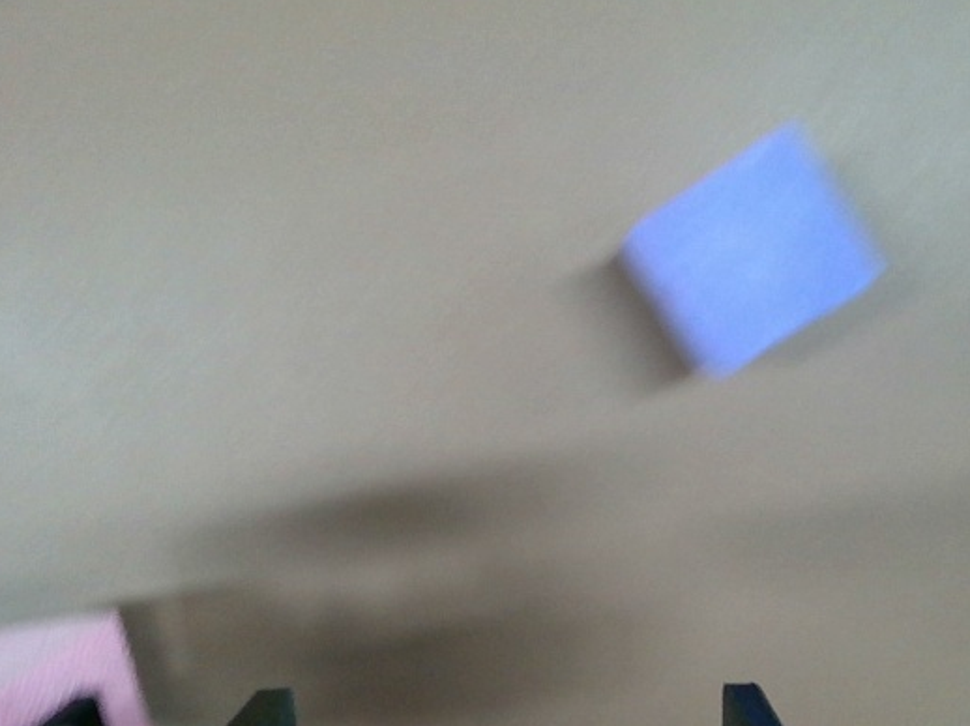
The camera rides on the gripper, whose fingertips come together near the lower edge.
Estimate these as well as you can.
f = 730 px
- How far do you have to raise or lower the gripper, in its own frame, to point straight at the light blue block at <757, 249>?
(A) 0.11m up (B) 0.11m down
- A
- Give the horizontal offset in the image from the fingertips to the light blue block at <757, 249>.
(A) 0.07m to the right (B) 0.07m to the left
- A
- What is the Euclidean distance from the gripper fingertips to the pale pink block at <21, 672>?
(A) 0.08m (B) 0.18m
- B
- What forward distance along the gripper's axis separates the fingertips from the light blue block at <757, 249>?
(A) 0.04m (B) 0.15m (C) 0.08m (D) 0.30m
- C
